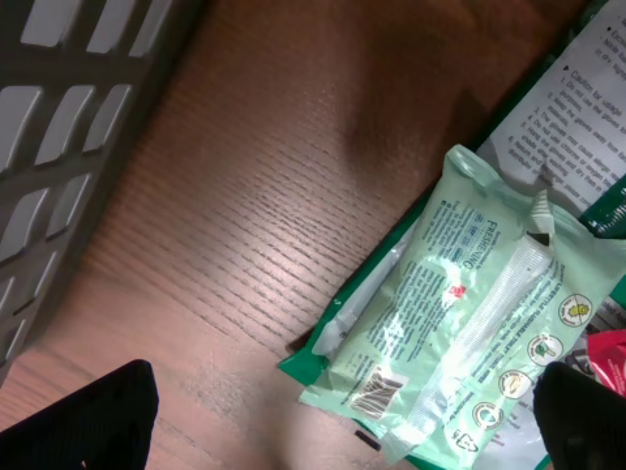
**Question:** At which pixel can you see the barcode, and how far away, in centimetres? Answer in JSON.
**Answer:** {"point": [372, 389], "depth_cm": 17.7}

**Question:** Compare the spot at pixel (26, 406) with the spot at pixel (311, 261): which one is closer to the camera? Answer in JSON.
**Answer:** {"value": "spot at pixel (311, 261)"}

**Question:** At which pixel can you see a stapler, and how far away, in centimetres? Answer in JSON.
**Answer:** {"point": null, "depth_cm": null}

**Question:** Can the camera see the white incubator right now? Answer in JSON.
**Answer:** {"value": false}

